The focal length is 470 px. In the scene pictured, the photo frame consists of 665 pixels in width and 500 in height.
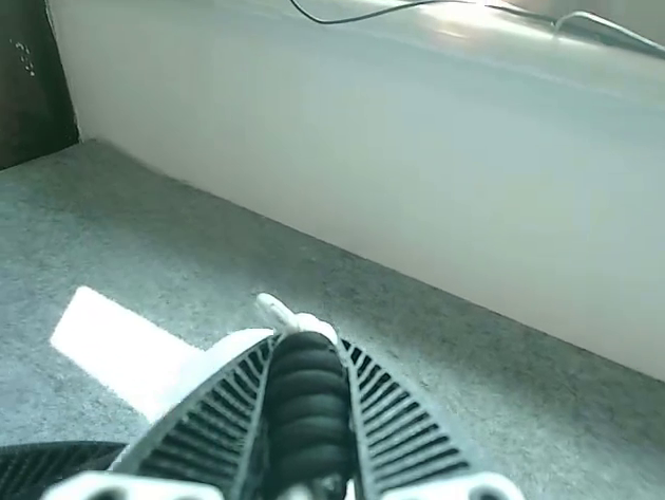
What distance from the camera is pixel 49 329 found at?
0.443 metres

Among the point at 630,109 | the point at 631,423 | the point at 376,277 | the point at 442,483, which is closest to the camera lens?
the point at 442,483

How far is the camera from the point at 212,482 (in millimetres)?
79

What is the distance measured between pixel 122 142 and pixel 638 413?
65.5 cm

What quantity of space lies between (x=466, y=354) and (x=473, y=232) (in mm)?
117

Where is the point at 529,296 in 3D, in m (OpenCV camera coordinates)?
(0.191, 0.045, 0.458)

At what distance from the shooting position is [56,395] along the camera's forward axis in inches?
15.25

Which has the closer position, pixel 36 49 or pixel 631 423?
pixel 631 423

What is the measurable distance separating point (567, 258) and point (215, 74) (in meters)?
0.395

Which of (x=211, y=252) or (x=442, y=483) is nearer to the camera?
(x=442, y=483)

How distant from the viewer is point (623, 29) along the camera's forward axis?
0.341m

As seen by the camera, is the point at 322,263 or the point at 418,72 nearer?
the point at 418,72

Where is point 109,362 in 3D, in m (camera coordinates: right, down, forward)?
(-0.192, 0.097, 0.418)

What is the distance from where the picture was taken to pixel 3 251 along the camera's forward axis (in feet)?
1.739

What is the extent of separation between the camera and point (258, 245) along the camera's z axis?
0.568 meters

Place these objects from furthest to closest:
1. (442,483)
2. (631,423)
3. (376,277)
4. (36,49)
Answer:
(36,49), (376,277), (631,423), (442,483)

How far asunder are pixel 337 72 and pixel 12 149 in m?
0.509

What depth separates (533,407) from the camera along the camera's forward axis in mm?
407

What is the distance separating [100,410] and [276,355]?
32.4 centimetres

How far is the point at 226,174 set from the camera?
1.888 ft

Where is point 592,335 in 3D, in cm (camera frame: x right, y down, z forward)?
(24.7, 8.1, 44.7)

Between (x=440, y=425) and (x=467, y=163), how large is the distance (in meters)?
0.365

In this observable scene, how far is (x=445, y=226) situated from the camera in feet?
1.528
